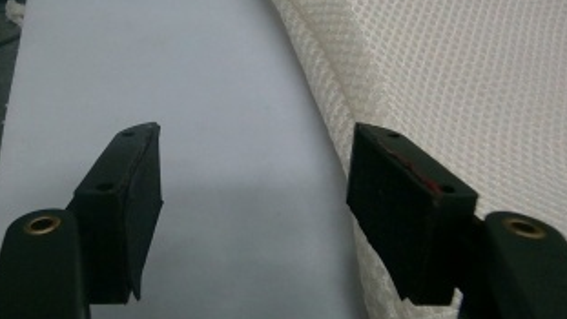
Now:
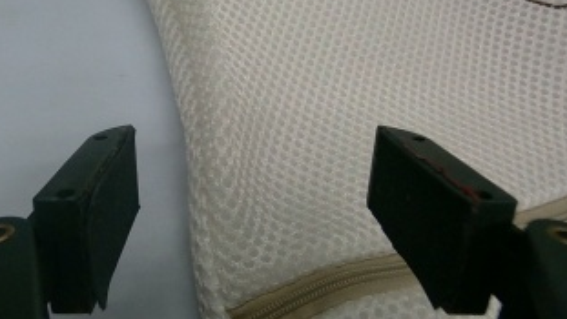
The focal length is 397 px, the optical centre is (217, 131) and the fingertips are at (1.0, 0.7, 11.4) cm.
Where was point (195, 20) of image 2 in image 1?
[353, 59]
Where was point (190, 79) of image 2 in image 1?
[348, 114]
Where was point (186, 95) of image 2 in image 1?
[345, 130]
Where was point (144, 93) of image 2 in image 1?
[291, 127]
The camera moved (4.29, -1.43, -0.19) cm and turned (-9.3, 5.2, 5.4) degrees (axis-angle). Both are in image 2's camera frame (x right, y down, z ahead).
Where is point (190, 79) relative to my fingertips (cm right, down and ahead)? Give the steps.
Match in image 1: (348, 114)
Lens distortion: small
With the camera's turn undone = (348, 114) rotated by (9.3, -5.2, -5.4) degrees = (306, 39)
Parallax in x = 306 - 190 = 116 px
Pixels from centre = 306 - 217 = 89 px
Depth = (focal length * move right - pixels from centre * move ahead) / parallax = (397 * 4.29 - 89 * (-0.19)) / 116 = (1703.13 - (-16.91)) / 116 = 1720.04 / 116 = 14.8 cm
Right of the camera = (x - centre x) * depth / focal length = (190 - 217) * 14.8 / 397 = -1.0 cm
Down from the camera = (y - centre y) * depth / focal length = (79 - 131) * 14.8 / 397 = -1.9 cm
Offset = (right, down, depth) - fingertips = (-1.0, -1.9, 14.8) - (1.0, 0.7, 11.4) = (-2.0, -2.6, 3.4) cm
Is that point where the fingertips would close? no
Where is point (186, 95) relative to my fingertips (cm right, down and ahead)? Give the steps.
Match in image 1: (345, 130)
Lens distortion: small
With the camera's turn undone = (345, 130) rotated by (9.3, -5.2, -5.4) degrees = (304, 55)
Parallax in x = 304 - 186 = 118 px
Pixels from centre = 304 - 217 = 87 px
Depth = (focal length * move right - pixels from centre * move ahead) / parallax = (397 * 4.29 - 87 * (-0.19)) / 118 = (1703.13 - (-16.53)) / 118 = 1719.66 / 118 = 14.6 cm
Right of the camera = (x - centre x) * depth / focal length = (186 - 217) * 14.6 / 397 = -1.1 cm
Down from the camera = (y - centre y) * depth / focal length = (95 - 131) * 14.6 / 397 = -1.3 cm
Offset = (right, down, depth) - fingertips = (-1.1, -1.3, 14.6) - (1.0, 0.7, 11.4) = (-2.1, -2.0, 3.2) cm
Is that point where the fingertips would close? no
